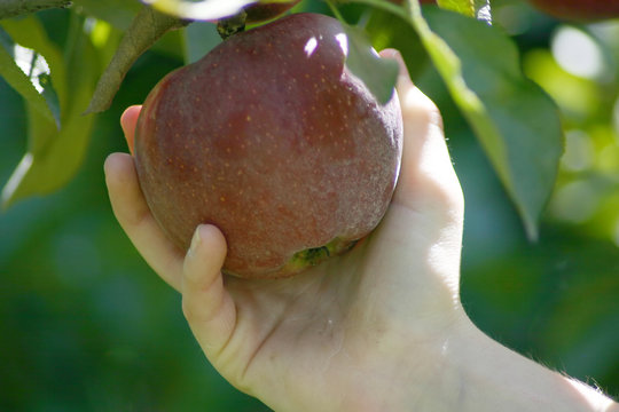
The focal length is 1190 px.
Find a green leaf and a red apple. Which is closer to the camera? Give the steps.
Green leaf: at (499, 107), depth ~ 31.3 cm
Red apple: at (271, 149), depth ~ 38.3 cm
Depths: 31.3 < 38.3
Closer to the camera: green leaf
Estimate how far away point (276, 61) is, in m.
0.387
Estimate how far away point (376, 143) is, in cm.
39.5
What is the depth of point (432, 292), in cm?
44.5
